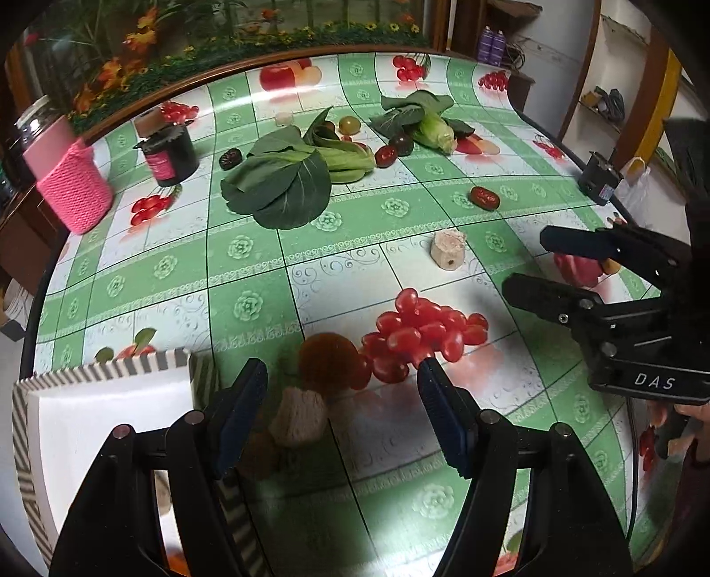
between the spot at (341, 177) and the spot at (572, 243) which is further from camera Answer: spot at (341, 177)
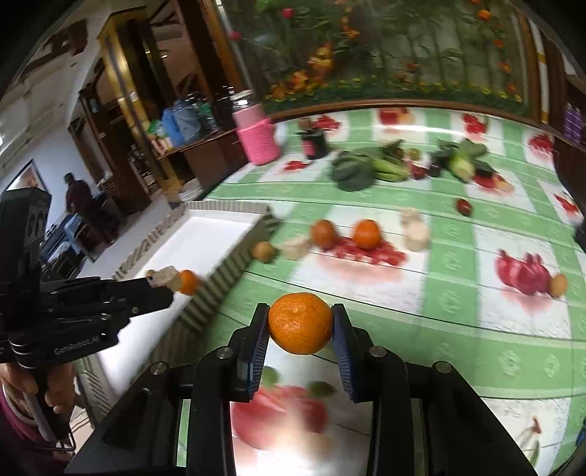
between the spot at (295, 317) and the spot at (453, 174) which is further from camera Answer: spot at (453, 174)
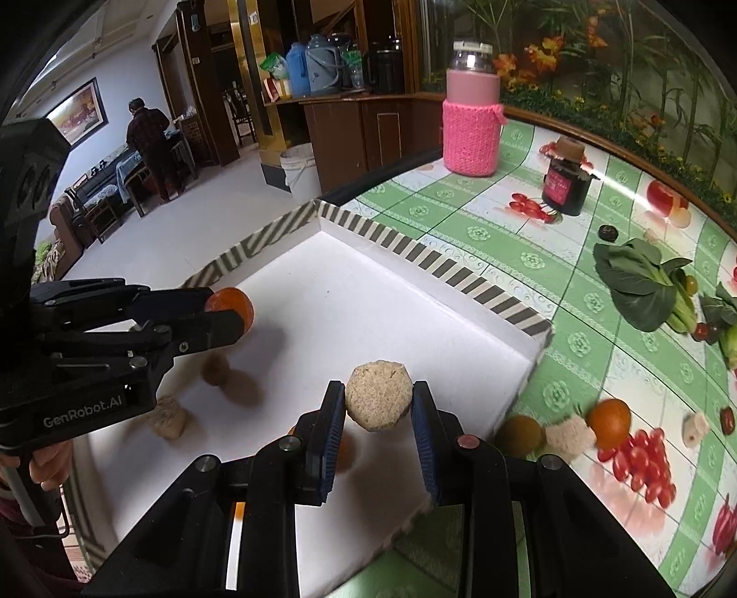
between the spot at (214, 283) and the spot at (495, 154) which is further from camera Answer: spot at (495, 154)
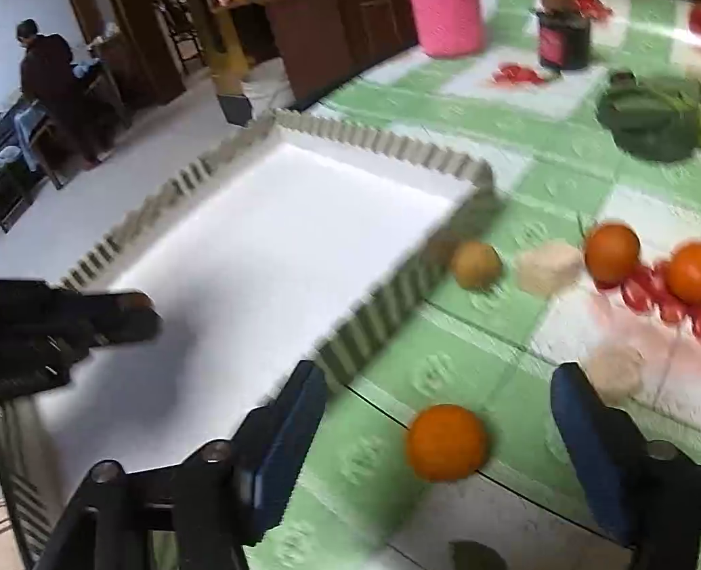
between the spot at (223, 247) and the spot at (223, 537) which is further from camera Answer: spot at (223, 247)
